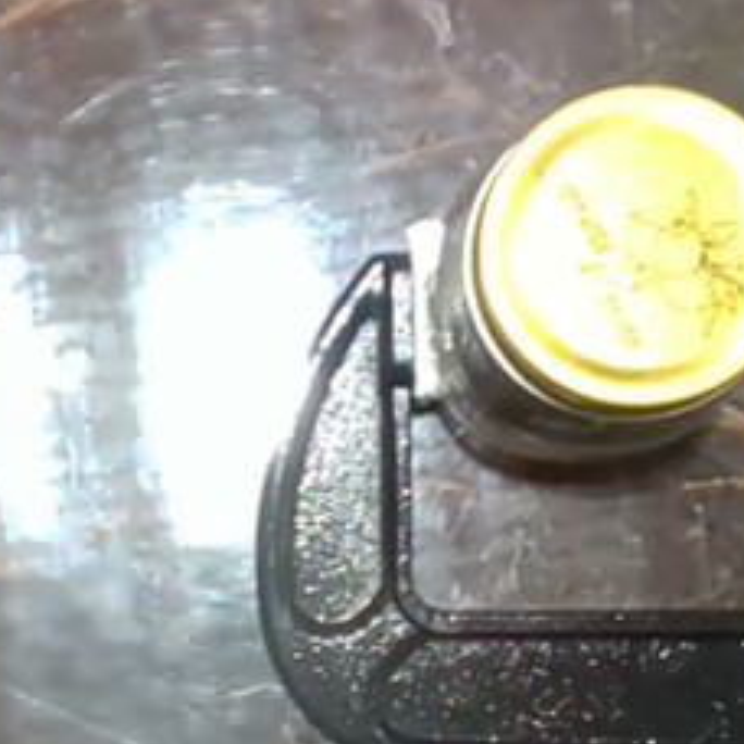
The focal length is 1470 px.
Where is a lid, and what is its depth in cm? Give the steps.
Position in the image: (641, 213)
Endpoints: (637, 89), (637, 409)
Span in the image = 409 − 89 = 320 px
True span ≈ 6.9 cm
Depth = focal length × true span ÷ span in the image = 1470 × 6.9 ÷ 320 = 31.7 cm
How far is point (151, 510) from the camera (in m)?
0.409
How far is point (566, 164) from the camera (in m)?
0.320
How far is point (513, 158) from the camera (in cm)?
32.2
